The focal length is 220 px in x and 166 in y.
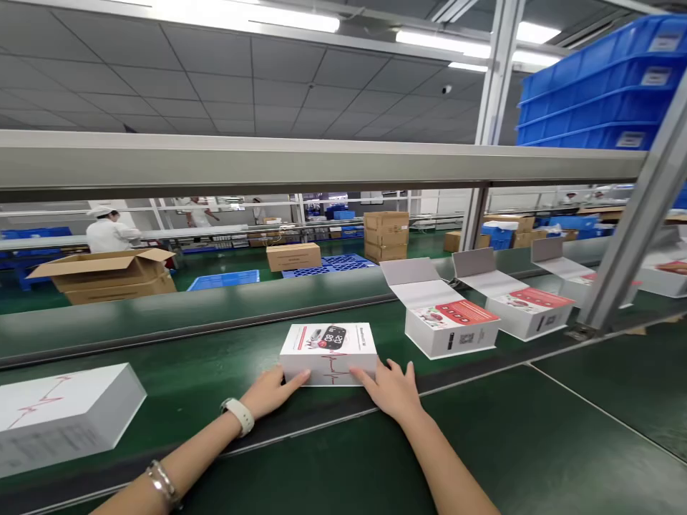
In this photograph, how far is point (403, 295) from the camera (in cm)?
58.1

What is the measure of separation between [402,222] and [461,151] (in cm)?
278.7

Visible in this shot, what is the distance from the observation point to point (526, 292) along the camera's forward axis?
24.46 inches

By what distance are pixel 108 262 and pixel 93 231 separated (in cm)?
90.7

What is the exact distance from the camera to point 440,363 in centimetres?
50.9

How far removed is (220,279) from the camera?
149.4 centimetres

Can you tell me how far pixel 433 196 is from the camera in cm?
543.6

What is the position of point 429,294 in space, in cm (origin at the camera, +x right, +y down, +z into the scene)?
(22.3, 12.7, 59.3)

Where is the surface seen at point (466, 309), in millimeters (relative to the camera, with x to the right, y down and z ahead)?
(278, 157, 523)

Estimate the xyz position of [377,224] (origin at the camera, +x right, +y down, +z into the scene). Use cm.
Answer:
(44.4, -57.8, 292.4)

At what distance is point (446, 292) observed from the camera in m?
0.61

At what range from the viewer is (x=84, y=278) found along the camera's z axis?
1.64m

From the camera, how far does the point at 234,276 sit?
4.900ft

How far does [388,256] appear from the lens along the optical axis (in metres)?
3.06
